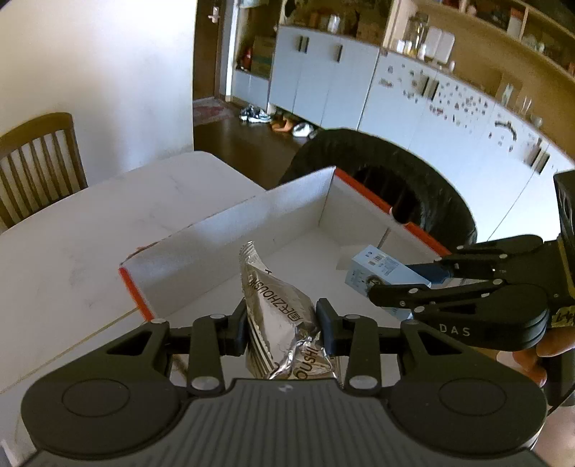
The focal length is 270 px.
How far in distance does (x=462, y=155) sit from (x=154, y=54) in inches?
69.53

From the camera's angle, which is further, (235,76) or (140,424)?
(235,76)

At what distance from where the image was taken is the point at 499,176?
124.1 cm

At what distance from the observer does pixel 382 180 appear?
1.912ft

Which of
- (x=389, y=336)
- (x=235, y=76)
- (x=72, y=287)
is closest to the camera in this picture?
(x=389, y=336)

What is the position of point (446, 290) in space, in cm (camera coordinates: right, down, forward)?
(10.2, 3.2, 14.5)

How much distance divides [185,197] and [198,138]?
1.977m

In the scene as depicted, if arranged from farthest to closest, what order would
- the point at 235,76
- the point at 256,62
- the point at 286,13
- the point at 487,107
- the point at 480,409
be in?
the point at 235,76 → the point at 256,62 → the point at 286,13 → the point at 487,107 → the point at 480,409

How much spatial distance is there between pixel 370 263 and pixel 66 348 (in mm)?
351

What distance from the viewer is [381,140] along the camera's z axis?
60.9cm

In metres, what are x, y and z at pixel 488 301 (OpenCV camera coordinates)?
(0.113, 0.035, 0.115)

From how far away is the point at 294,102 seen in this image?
219.4 centimetres

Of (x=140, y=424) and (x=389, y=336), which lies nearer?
(x=140, y=424)

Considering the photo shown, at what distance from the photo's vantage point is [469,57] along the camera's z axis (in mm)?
1191

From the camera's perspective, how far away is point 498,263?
15.0 cm

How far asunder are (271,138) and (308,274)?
7.067 ft

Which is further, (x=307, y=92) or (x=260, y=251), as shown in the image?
(x=307, y=92)

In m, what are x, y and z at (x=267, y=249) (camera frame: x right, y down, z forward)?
(-0.023, 0.014, 0.355)

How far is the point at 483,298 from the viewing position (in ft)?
0.393

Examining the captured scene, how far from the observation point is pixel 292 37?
1.825 metres

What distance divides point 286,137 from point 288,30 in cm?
102.2

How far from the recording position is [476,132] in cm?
123.5

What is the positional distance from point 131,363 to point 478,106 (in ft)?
5.972
